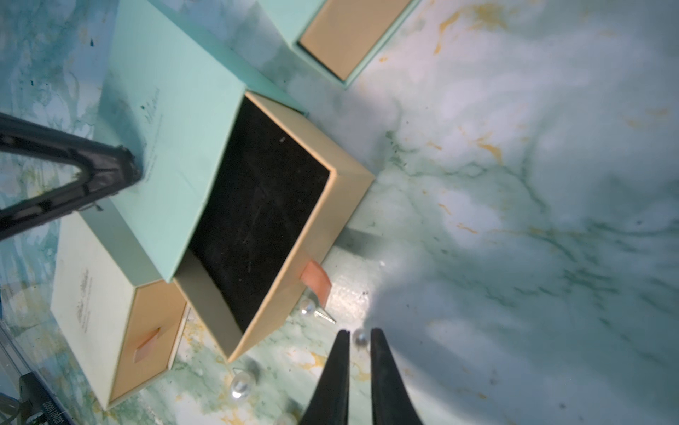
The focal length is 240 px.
quick check: the spot at (367,366) or the spot at (74,347) closer to cam? the spot at (367,366)
Can you tell me whether the earrings at (306,309) or the spot at (499,331) is closer to the camera? the spot at (499,331)
Compute the depth of the spot at (607,362) in camera coordinates. 72 mm
